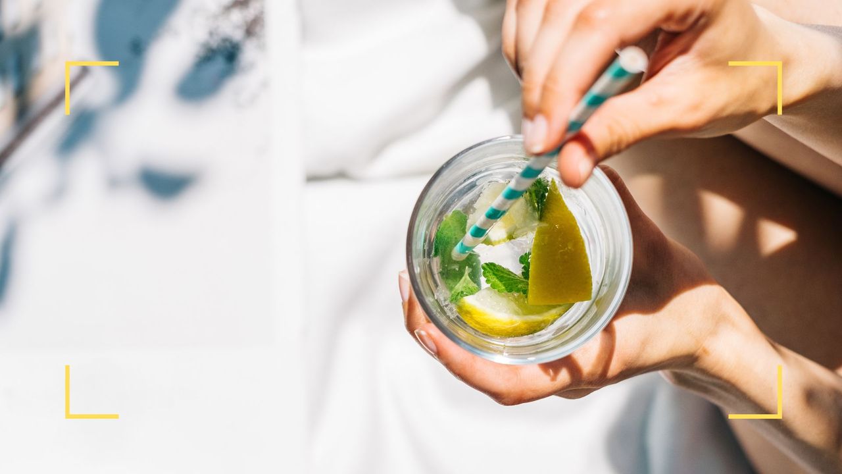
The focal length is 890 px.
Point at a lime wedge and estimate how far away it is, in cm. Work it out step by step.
Location: (558, 257)
Edge pixels: (554, 182), (560, 303)
Size in pixels = √((560 - 554)² + (303 - 182)²) = 121 px
Physical size ≈ 4.6 cm
Distance from the camera = focal length · physical size / size in pixels = 890 · 4.6 / 121 = 33.8 cm
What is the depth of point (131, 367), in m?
0.447
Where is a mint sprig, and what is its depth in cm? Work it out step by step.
Location: (445, 248)
Edge pixels: (448, 214), (463, 290)
Size in pixels = √((463 - 448)² + (290 - 214)²) = 77 px
Physical size ≈ 3.1 cm
Distance from the camera = focal length · physical size / size in pixels = 890 · 3.1 / 77 = 35.8 cm
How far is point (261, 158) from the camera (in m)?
0.471
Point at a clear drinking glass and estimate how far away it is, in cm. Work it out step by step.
Location: (592, 225)
Edge pixels: (417, 201), (621, 301)
Size in pixels = √((621 - 417)² + (301 - 201)²) = 227 px
Physical size ≈ 8.8 cm
Distance from the camera = focal length · physical size / size in pixels = 890 · 8.8 / 227 = 34.5 cm
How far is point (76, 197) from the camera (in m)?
0.466
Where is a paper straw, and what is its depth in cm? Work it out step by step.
Location: (537, 162)
Edge pixels: (454, 259), (642, 50)
Size in pixels = √((642 - 454)² + (259 - 50)²) = 281 px
Physical size ≈ 8.9 cm
Distance from the camera = focal length · physical size / size in pixels = 890 · 8.9 / 281 = 28.2 cm
